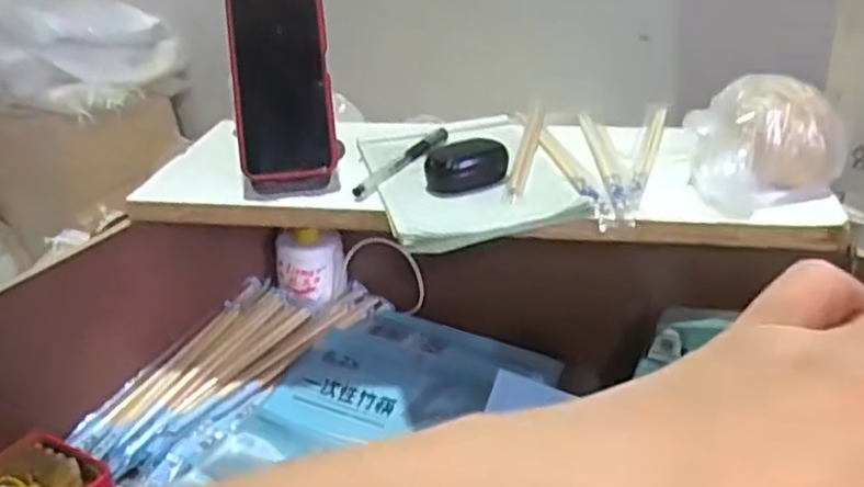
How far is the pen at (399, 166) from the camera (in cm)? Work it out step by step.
Edges: (353, 195), (447, 130)
Real size across the line of sight ~ 9.9 cm
Size in the image = sqrt((447 - 353)**2 + (195 - 130)**2) = 114 px
Focal length ~ 770 px
Distance from the camera = focal length * real size / size in the image = 770 * 9.9 / 114 = 66.9 cm
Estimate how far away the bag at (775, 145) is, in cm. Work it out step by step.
Edges: (683, 126), (844, 126)
Real size across the line of sight ~ 12.1 cm
Size in the image = 844 - 683 = 161 px
Distance from the camera = focal length * real size / size in the image = 770 * 12.1 / 161 = 57.9 cm
